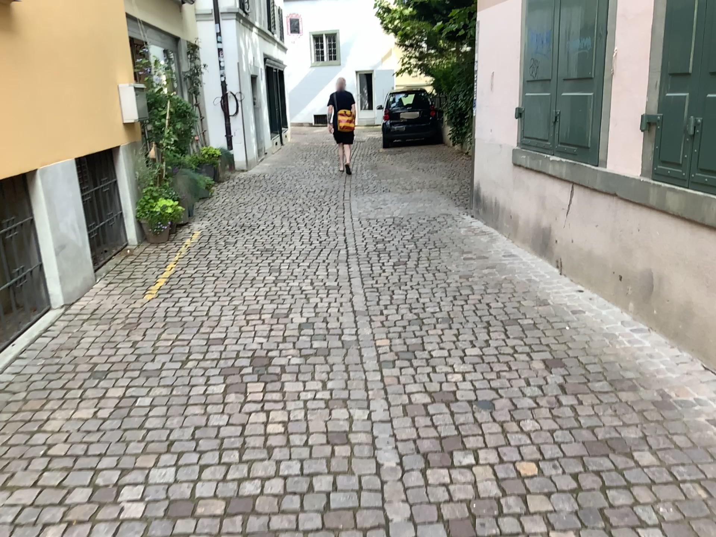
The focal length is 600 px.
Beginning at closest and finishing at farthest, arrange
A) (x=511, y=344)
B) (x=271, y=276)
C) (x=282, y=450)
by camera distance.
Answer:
(x=282, y=450) → (x=511, y=344) → (x=271, y=276)

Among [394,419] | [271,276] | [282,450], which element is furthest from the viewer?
[271,276]

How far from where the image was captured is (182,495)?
2258mm

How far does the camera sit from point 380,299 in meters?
4.30

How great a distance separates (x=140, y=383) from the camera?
3135 millimetres

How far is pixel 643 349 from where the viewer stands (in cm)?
328

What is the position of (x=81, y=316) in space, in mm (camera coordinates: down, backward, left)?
(327, -4117, 1874)

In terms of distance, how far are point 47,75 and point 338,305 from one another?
255cm

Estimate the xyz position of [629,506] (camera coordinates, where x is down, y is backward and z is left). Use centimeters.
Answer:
(85, -212, -99)

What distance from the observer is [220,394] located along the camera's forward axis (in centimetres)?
301

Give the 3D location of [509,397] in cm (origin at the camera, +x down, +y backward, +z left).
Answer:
(62, -289, -76)

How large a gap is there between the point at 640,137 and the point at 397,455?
2380 millimetres

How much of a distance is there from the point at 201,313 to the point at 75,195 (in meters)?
1.40

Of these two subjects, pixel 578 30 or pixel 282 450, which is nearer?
pixel 282 450

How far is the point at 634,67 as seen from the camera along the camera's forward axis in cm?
349

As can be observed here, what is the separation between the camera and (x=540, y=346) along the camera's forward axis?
341 centimetres

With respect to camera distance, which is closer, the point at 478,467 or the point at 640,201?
the point at 478,467

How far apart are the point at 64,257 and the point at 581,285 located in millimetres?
3772

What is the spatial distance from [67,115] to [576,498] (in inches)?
162

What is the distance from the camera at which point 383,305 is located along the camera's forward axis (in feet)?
13.8

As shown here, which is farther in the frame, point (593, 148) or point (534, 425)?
point (593, 148)

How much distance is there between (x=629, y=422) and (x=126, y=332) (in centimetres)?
293

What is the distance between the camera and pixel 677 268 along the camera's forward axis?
3.23 m
